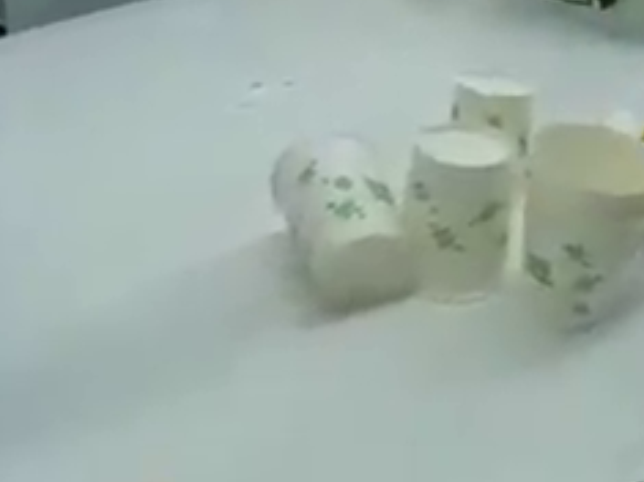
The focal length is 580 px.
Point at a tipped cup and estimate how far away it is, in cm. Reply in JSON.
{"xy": [343, 225], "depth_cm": 30.2}
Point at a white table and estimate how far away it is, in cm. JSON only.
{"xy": [61, 313], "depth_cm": 30.9}
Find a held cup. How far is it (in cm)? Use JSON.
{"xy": [590, 220], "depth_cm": 26.5}
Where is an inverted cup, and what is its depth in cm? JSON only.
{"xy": [461, 212], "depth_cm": 30.5}
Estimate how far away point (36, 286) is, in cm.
32.7
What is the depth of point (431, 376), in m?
0.29
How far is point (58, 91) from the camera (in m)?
0.60
